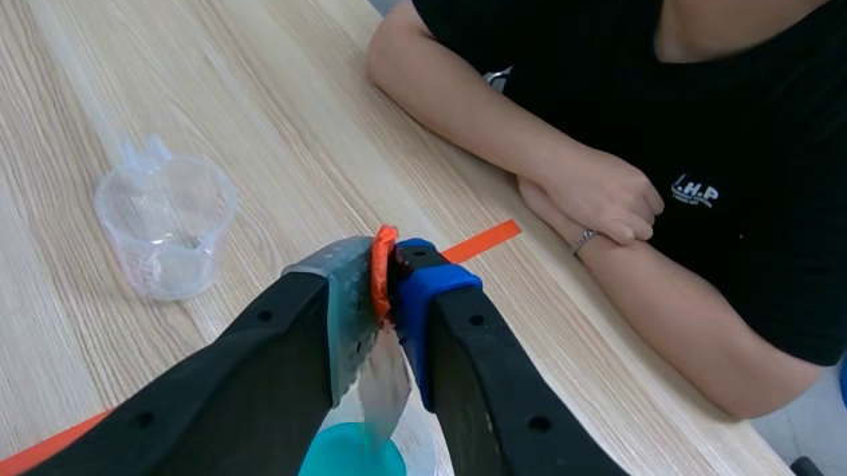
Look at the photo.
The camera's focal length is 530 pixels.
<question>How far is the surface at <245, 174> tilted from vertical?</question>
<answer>90°</answer>
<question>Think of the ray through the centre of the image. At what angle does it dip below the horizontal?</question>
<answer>52°</answer>
